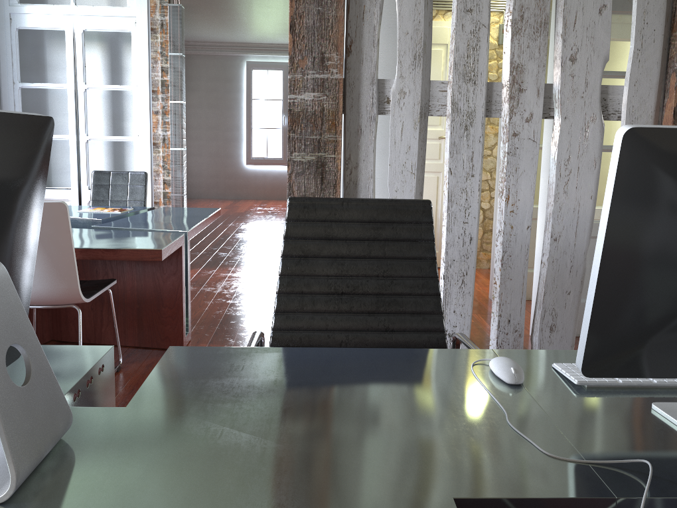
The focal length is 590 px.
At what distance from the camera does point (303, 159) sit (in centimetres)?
193

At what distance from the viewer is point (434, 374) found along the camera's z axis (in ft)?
3.85

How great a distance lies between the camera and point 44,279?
8.17ft

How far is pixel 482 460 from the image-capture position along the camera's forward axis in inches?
34.0

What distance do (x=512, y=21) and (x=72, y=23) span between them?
166 inches

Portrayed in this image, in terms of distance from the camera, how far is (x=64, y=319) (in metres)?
3.40

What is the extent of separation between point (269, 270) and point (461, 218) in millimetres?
3539

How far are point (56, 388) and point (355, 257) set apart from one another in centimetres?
95

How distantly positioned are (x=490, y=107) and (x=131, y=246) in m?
1.80

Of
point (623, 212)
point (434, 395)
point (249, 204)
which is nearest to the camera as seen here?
point (623, 212)

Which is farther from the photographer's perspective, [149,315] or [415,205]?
[149,315]

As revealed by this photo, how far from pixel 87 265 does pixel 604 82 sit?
538 centimetres

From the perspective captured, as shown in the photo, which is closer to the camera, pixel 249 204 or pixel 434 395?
pixel 434 395

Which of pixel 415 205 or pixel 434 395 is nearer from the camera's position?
pixel 434 395

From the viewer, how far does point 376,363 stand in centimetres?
122

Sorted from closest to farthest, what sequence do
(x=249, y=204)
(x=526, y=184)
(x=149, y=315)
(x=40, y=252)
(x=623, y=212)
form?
(x=623, y=212)
(x=526, y=184)
(x=40, y=252)
(x=149, y=315)
(x=249, y=204)

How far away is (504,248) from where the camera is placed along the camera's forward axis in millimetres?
2053

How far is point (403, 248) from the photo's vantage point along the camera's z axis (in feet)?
5.52

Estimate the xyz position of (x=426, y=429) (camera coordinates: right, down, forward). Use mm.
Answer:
(140, 279, 950)

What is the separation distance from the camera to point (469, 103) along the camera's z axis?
6.41 ft

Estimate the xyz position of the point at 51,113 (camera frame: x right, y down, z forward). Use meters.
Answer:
(-2.62, -1.28, 5.30)

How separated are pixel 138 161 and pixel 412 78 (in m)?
3.71

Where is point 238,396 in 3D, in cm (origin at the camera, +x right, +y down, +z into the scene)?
(-18, 25, 106)
